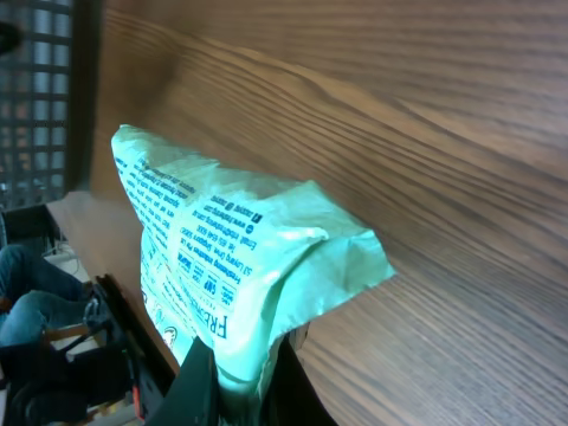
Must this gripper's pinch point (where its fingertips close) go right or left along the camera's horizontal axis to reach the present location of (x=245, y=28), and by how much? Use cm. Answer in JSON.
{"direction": "left", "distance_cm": 2.3}

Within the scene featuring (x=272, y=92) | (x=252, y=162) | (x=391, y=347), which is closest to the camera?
(x=391, y=347)

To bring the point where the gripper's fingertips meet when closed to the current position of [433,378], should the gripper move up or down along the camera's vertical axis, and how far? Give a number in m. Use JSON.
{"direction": "down", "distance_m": 0.058}

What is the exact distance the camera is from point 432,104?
0.21 m

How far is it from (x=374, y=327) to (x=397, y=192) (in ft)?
0.28

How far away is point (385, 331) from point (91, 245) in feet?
1.71

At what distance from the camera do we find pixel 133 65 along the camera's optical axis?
1.446 ft

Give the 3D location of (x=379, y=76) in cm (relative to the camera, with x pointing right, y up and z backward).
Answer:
(5.5, 7.9, -22.7)

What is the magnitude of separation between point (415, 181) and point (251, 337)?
0.17m

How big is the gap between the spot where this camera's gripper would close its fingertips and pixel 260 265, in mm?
37

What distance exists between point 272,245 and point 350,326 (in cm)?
20.7

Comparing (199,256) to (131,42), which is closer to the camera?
(199,256)

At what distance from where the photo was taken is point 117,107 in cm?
48.2

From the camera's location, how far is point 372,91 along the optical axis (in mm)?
232

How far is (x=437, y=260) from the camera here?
0.704ft

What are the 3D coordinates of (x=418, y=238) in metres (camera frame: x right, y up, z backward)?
(0.074, -0.014, -0.221)

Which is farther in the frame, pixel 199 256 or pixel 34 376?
pixel 34 376

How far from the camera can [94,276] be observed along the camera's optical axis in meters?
0.61

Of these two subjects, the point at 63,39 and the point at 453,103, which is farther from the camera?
the point at 63,39

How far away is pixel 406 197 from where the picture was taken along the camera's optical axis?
22.3 cm

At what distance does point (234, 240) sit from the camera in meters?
0.07

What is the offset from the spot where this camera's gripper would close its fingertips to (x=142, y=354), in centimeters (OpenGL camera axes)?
(-16.1, -13.4, -35.1)

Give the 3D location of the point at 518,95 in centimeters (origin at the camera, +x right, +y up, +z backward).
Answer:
(10.6, 5.3, -18.1)

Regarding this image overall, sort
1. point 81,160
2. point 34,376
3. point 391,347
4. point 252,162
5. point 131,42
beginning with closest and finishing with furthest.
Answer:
point 391,347 < point 252,162 < point 34,376 < point 131,42 < point 81,160

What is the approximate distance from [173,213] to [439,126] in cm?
16.5

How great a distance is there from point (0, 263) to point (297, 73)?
6.959ft

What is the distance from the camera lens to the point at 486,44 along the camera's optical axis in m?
0.19
